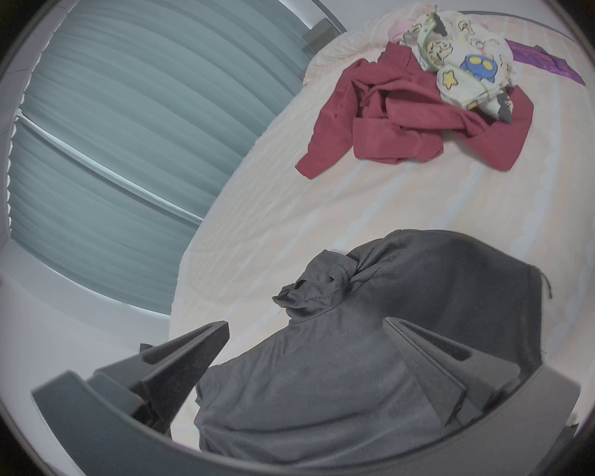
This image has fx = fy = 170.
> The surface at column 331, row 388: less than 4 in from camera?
No.
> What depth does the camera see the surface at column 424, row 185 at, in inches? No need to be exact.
6 in.
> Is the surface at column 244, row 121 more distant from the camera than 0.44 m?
Yes.
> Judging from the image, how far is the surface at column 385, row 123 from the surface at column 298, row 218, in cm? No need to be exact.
20 cm.
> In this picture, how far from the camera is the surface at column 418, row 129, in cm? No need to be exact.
15 cm.
